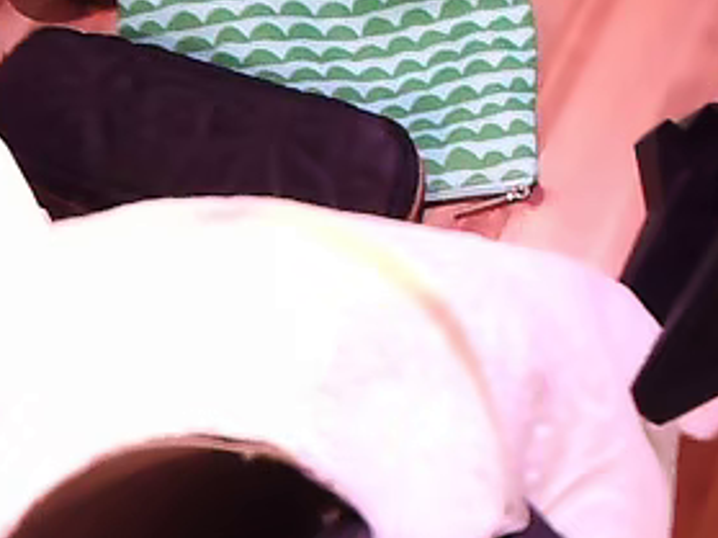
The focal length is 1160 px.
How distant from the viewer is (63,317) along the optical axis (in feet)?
0.390

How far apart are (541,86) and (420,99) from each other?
6.8 cm

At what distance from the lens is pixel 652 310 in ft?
1.004

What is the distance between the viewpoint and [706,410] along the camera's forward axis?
0.534 metres

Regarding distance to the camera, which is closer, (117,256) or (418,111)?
(117,256)

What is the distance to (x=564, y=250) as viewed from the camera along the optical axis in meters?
0.584

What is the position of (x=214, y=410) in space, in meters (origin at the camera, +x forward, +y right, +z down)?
(0.114, -0.014, 0.014)

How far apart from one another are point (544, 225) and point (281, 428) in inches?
19.37

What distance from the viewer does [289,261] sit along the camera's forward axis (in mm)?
119

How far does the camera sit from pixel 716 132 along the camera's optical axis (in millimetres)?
316

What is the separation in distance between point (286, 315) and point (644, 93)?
53.7 centimetres

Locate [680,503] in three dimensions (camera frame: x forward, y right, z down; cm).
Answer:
(51.6, 14.4, 10.5)

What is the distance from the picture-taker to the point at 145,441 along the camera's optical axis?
116 mm

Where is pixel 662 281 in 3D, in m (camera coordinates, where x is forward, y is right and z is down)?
(0.309, 0.081, 0.003)

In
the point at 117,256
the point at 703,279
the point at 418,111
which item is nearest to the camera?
the point at 117,256

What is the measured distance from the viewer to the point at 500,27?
2.040 ft

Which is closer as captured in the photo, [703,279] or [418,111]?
[703,279]

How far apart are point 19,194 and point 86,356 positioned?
44.5 cm

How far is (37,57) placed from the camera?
61.6 centimetres

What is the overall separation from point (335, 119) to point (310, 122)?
13 mm

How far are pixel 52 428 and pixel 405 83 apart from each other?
0.529 meters

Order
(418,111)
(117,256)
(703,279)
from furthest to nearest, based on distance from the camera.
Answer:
1. (418,111)
2. (703,279)
3. (117,256)
